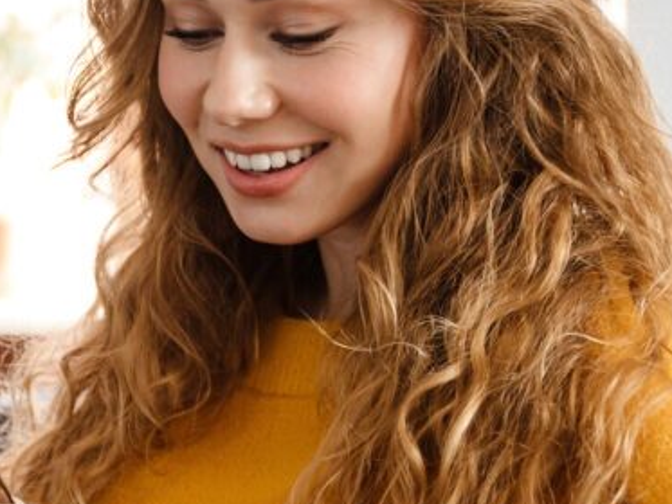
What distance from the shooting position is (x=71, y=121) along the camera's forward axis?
144 cm

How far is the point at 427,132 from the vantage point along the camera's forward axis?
122cm

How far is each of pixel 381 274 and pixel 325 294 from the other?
0.66ft

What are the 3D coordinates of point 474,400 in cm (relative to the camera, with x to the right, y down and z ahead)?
(8, 9, 107)

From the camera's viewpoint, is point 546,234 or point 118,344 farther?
point 118,344

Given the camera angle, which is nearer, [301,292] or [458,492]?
[458,492]

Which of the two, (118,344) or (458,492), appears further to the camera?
(118,344)

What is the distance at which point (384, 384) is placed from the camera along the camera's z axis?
1.13 meters

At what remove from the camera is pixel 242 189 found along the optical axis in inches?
47.6

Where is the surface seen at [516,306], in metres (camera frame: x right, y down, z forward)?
(0.11, 0.03, 1.10)

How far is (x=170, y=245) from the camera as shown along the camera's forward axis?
1.38 m

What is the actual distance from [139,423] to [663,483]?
446 mm

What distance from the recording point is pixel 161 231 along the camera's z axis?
1.39m

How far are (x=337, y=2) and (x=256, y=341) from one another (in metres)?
0.29

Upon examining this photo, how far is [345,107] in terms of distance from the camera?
1176 mm

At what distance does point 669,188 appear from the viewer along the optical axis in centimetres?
120

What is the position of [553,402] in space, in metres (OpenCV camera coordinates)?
(0.13, 0.09, 1.06)

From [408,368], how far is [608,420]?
0.55 feet

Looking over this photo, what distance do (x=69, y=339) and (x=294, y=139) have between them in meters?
0.35

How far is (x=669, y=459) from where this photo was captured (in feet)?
3.22

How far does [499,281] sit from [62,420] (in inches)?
15.9
